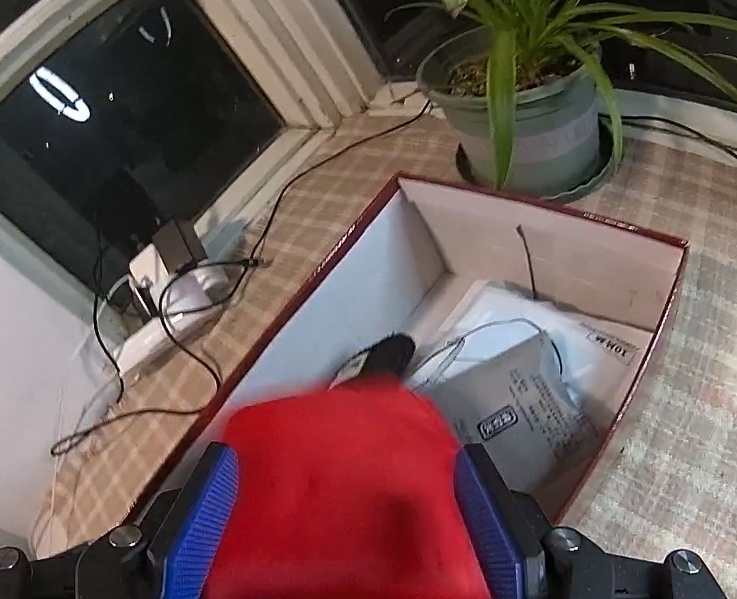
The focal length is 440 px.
Ranking the surface at (x=317, y=147) and the surface at (x=1, y=247) by distance from the camera, which comes out farther? Use a full sentence. Comparing how far the surface at (x=317, y=147) and the surface at (x=1, y=247) are from the camera, the farther is the surface at (x=317, y=147).
Now find how far the surface at (x=317, y=147) is from the surface at (x=16, y=476). In inches, please. Use a full sentence. The distance of the surface at (x=16, y=476) from the surface at (x=317, y=147) is about 22.8in.
Taking depth into account, what's the distance between the surface at (x=669, y=514) and the surface at (x=646, y=521), in inches? Use a full sentence. The 3D distance between the surface at (x=669, y=514) and the surface at (x=646, y=521) comes to 0.6in.
The surface at (x=669, y=514) — depth, in inches? Use a full sentence. The surface at (x=669, y=514) sits 7.0in from the camera.
I want to know how far the surface at (x=16, y=476) is from the camera. In inches, please. Use a full sentence. In camera coordinates, the surface at (x=16, y=476) has a depth of 14.4in.
